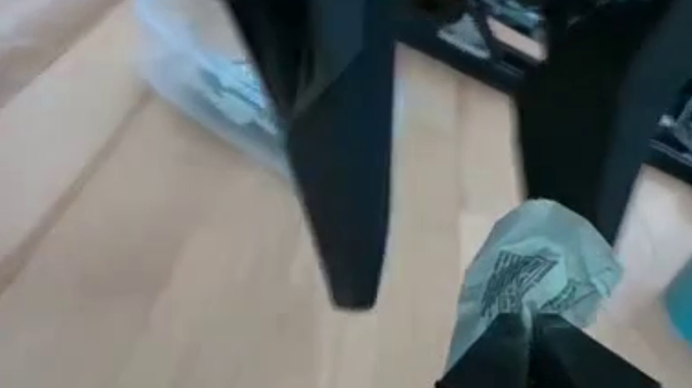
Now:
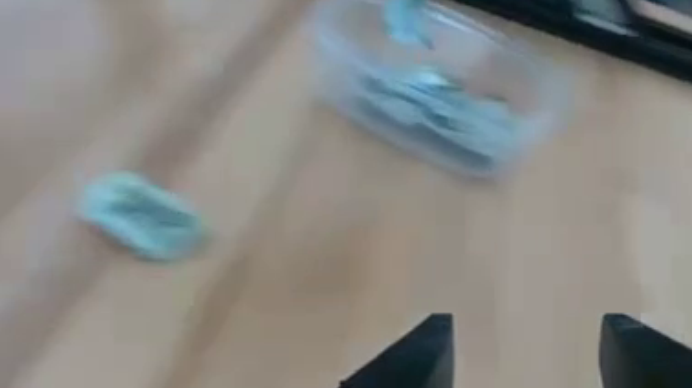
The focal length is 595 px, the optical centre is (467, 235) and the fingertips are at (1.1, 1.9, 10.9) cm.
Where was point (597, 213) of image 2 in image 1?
[433, 230]
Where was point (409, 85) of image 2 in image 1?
[245, 83]
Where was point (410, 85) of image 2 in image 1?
[247, 84]
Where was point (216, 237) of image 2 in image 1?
out of view
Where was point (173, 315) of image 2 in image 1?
out of view
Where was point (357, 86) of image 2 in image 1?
[191, 78]
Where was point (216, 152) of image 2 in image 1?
[8, 131]
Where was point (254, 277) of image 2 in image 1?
[32, 278]
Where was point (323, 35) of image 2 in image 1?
[156, 20]
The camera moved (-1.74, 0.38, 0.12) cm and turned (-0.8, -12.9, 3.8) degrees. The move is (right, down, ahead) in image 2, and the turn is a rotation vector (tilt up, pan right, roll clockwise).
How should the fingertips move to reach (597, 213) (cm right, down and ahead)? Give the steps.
Match in image 1: (433, 230)
Lens distortion: small
With the camera's turn undone = (433, 230) rotated by (0.8, 12.9, -3.8) degrees = (567, 219)
Shift in x = 567 - 597 = -30 px
Pixels from centre = 567 - 467 = 100 px
Depth = (focal length × move right - pixels from centre × move ahead) / shift = (595 × (-1.74) - 100 × 0.12) / (-30) = (-1035.3 - 12) / (-30) = -1047.3 / (-30) = 34.9 cm
Right of the camera = (x - centre x) × depth / focal length = (597 - 467) × 34.9 / 595 = 7.6 cm
Down from the camera = (y - centre y) × depth / focal length = (213 - 235) × 34.9 / 595 = -1.3 cm
Offset = (right, down, depth) - fingertips = (7.6, -1.3, 34.9) - (1.1, 1.9, 10.9) = (6.5, -3.2, 24.0) cm
Would closing now pinch that exact spot? no
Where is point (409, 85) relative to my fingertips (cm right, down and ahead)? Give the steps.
Match in image 1: (245, 83)
Lens distortion: small
With the camera's turn undone = (245, 83) rotated by (0.8, 12.9, -3.8) degrees = (378, 93)
Shift in x = 378 - 409 = -31 px
Pixels from centre = 378 - 467 = -89 px
Depth = (focal length × move right - pixels from centre × move ahead) / shift = (595 × (-1.74) - (-89) × 0.12) / (-31) = (-1035.3 - (-10.68)) / (-31) = -1024.62 / (-31) = 33.1 cm
Right of the camera = (x - centre x) × depth / focal length = (409 - 467) × 33.1 / 595 = -3.2 cm
Down from the camera = (y - centre y) × depth / focal length = (85 - 235) × 33.1 / 595 = -8.3 cm
Offset = (right, down, depth) - fingertips = (-3.2, -8.3, 33.1) - (1.1, 1.9, 10.9) = (-4.3, -10.2, 22.2) cm
Would closing now pinch that exact spot? no
